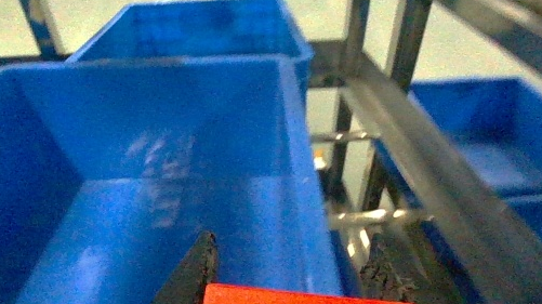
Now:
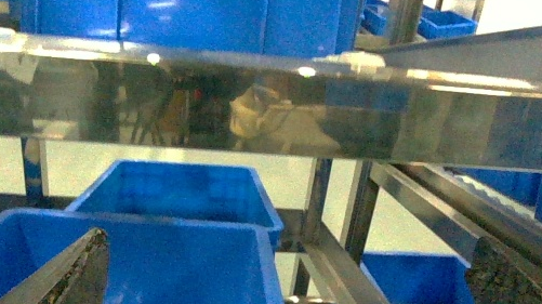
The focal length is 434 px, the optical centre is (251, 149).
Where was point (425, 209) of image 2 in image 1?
[491, 20]
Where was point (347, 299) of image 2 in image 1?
[393, 130]
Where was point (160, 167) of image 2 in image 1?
[176, 7]
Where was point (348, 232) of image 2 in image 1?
[394, 58]
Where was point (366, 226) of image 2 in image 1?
[415, 51]
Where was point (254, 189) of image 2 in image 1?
[282, 21]
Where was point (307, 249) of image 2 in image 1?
[348, 82]
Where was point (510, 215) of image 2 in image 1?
out of view
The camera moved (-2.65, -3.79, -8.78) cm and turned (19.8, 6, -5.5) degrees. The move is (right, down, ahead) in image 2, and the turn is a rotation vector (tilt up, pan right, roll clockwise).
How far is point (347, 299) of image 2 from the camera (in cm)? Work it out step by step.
In image 1: (393, 130)
Lens distortion: small
Corrected for the turn = (393, 130) rotated by (-19.8, -6, 5.5) degrees = (343, 295)
Disparity in x = 343 - 347 = -4 px, too small to triangulate
Depth ≈ 80.8 cm
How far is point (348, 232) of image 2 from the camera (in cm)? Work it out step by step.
In image 1: (394, 58)
Lens distortion: small
Corrected for the turn = (394, 58) rotated by (-19.8, -6, 5.5) degrees = (345, 222)
Disparity in y = 222 - 232 = -10 px
Pixels from centre = 222 - 149 = 73 px
Depth = (focal length × move down - pixels from centre × move ahead) / disparity = (434 × (-3.79) - 73 × (-8.78)) / (-10) = (-1644.86 - (-640.94)) / (-10) = -1003.92 / (-10) = 100.4 cm
